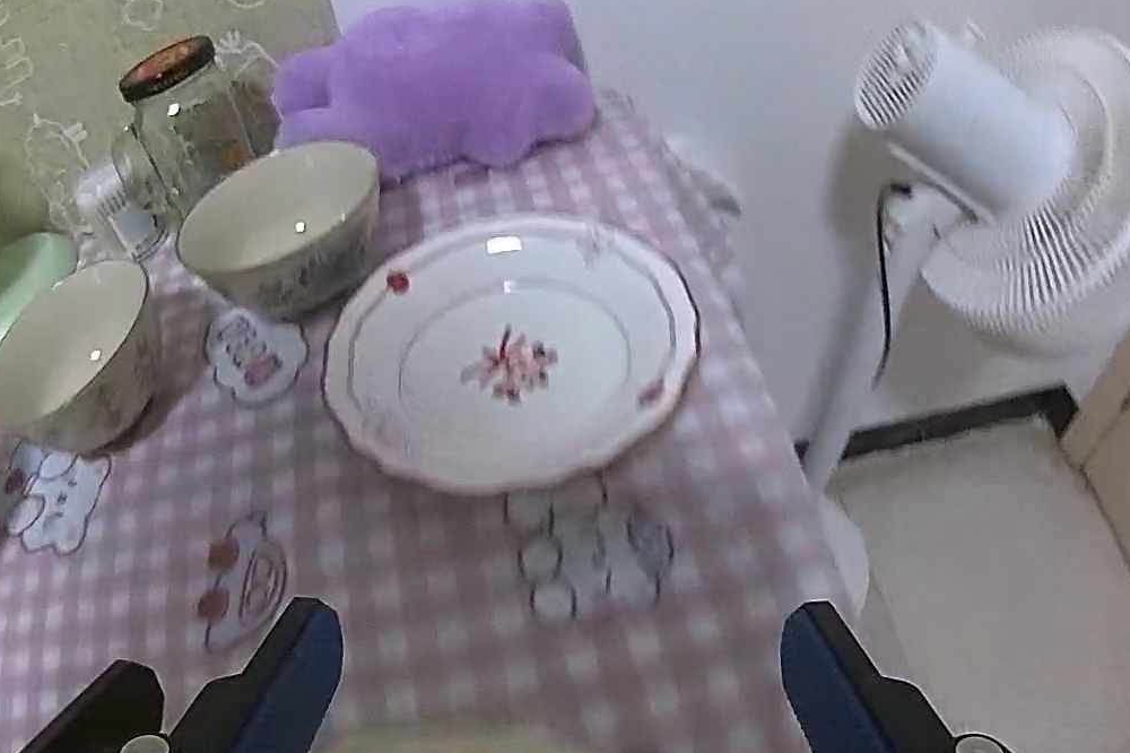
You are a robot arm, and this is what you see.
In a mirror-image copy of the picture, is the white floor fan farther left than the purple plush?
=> yes
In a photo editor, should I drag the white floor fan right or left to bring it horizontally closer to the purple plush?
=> left
